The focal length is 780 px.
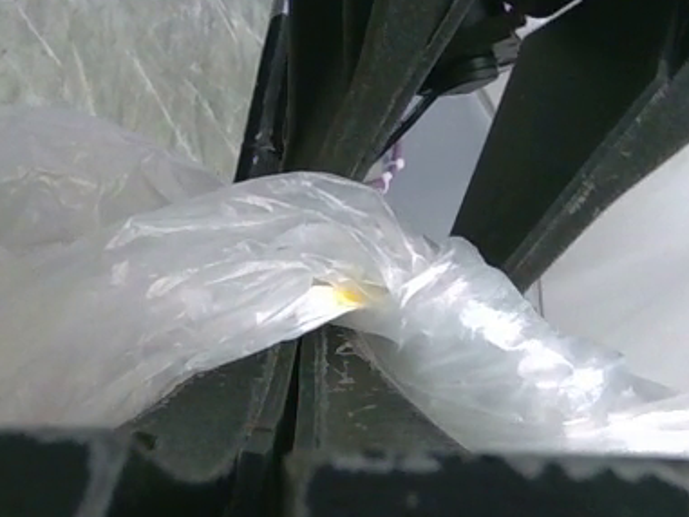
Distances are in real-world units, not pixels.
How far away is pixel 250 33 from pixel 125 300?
1.340 feet

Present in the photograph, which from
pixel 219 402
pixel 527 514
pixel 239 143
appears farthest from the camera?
pixel 239 143

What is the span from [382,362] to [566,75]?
6.6cm

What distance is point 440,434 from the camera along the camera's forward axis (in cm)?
8.2

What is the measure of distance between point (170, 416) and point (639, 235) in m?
1.47

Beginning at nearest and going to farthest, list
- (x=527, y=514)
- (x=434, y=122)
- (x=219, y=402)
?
(x=527, y=514), (x=219, y=402), (x=434, y=122)

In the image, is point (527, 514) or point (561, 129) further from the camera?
point (561, 129)

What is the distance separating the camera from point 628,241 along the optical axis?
145.1cm

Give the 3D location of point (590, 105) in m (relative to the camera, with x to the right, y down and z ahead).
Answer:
(0.041, -0.026, 0.130)

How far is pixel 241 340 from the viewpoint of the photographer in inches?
3.98

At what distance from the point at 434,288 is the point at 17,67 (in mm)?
257

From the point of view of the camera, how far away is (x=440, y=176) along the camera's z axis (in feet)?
2.38

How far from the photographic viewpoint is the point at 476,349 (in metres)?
0.11

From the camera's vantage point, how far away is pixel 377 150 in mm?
122

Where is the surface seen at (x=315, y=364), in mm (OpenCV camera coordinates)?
(-4, 13, 101)

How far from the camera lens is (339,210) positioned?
0.369ft

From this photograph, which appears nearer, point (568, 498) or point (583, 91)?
point (568, 498)

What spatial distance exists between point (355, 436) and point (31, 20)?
0.30 metres

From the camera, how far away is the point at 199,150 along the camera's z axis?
40.7 centimetres

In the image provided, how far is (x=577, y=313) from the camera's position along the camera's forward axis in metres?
1.61

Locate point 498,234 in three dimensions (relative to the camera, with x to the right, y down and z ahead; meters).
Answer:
(0.027, -0.005, 0.139)

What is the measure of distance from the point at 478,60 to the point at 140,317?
385mm

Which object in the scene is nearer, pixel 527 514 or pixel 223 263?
pixel 527 514
